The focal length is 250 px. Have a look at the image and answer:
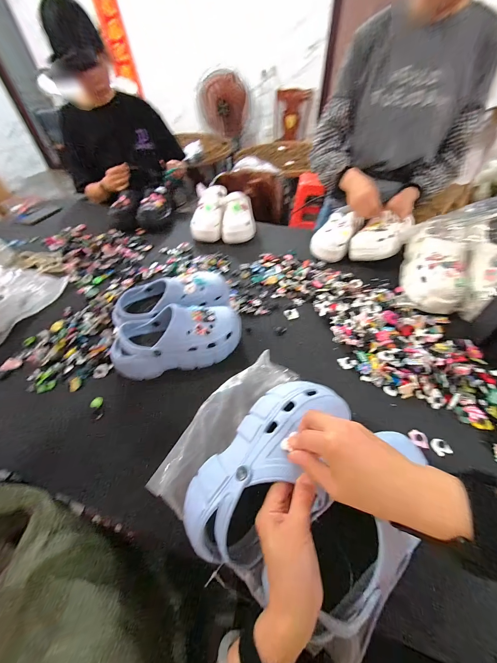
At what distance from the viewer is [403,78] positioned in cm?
65.0

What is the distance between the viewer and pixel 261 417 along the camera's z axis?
13.13 inches

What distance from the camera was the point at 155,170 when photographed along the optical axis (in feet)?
3.489

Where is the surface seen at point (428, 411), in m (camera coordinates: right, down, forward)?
(0.326, 0.145, 0.445)

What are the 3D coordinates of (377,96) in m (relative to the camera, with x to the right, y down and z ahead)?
(0.364, -0.663, 0.693)

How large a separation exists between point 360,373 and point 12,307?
2.839 ft

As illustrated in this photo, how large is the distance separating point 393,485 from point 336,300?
18.92 inches

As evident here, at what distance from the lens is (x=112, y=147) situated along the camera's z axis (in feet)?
3.656

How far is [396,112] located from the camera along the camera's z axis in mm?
697

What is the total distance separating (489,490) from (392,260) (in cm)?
59.0

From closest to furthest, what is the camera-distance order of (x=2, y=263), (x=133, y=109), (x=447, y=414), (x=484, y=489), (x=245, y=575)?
(x=245, y=575) < (x=484, y=489) < (x=447, y=414) < (x=2, y=263) < (x=133, y=109)

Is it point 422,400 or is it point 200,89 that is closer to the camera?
point 422,400

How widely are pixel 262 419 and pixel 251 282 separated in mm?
461

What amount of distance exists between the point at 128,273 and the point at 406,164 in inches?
36.08

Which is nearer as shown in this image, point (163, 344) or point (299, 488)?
point (299, 488)

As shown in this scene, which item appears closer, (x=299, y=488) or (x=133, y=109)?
(x=299, y=488)

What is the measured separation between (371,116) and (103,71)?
916mm

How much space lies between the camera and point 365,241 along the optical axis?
2.336 ft

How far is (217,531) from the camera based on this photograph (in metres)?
0.269

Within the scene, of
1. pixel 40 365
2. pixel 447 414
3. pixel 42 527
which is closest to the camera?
pixel 42 527

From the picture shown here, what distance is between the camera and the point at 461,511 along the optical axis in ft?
0.572

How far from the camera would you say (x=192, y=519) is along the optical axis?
11.13 inches

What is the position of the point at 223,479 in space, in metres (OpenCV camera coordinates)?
(-0.030, 0.176, 0.291)
